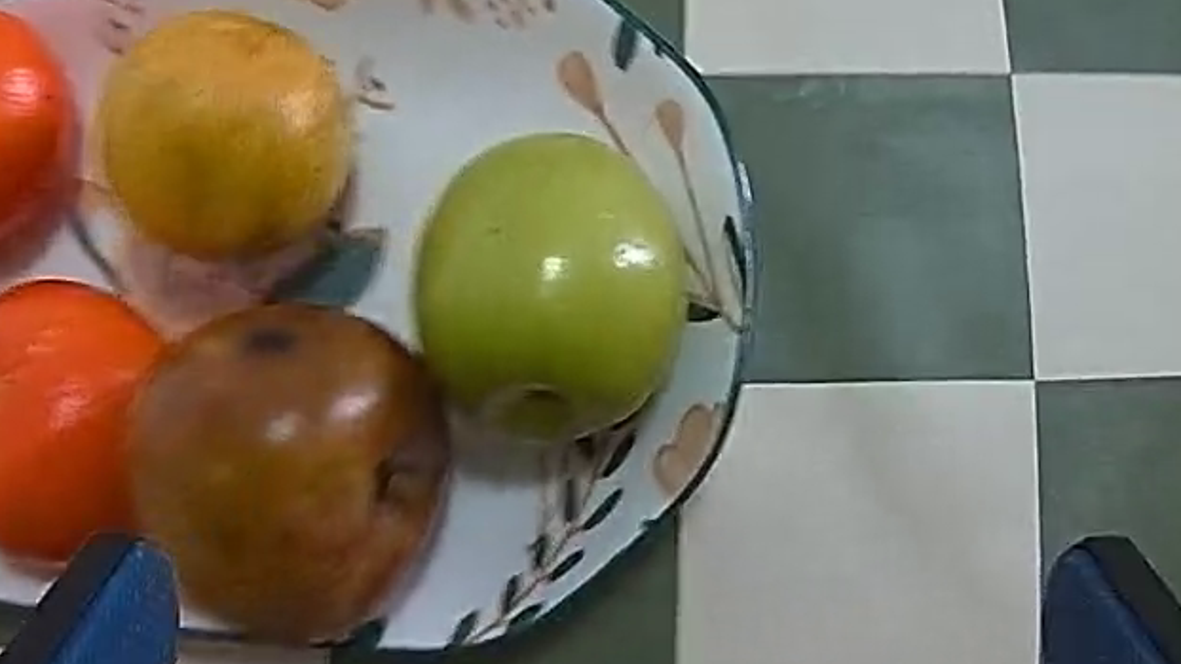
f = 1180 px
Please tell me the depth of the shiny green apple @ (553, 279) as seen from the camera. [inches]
8.2 in
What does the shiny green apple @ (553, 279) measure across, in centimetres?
5.0 cm
